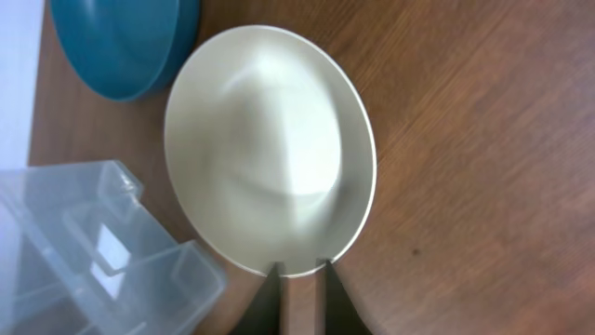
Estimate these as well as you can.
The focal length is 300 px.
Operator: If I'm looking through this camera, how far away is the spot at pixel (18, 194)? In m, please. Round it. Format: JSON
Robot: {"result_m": 0.30}
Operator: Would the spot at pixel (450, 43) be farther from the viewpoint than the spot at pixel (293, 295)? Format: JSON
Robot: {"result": false}
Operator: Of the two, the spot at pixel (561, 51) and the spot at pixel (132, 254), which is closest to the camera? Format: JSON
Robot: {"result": "spot at pixel (561, 51)"}
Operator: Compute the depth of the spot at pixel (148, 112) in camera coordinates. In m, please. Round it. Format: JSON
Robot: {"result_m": 0.37}
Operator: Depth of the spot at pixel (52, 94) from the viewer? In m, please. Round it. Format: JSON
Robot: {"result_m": 0.47}
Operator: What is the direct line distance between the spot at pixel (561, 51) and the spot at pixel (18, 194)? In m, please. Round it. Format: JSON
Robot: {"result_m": 0.46}
